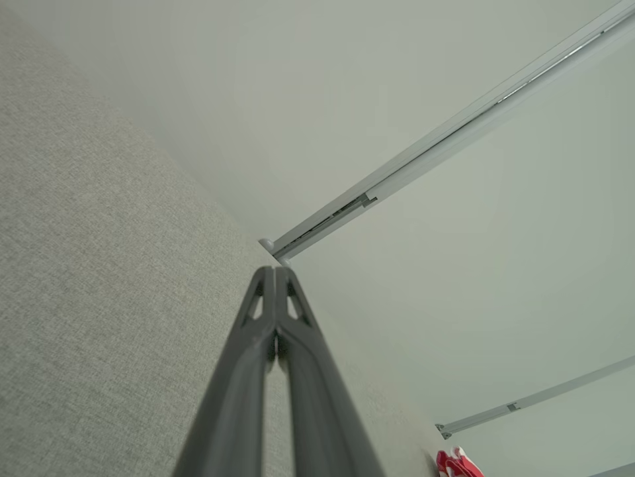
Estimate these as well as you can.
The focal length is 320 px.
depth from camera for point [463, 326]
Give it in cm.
97.3

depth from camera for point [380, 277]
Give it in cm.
87.0

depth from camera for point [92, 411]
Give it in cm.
13.5

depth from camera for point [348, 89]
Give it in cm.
65.3

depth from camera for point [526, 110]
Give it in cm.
70.4

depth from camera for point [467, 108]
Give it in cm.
69.2

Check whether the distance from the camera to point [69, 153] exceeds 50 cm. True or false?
False.

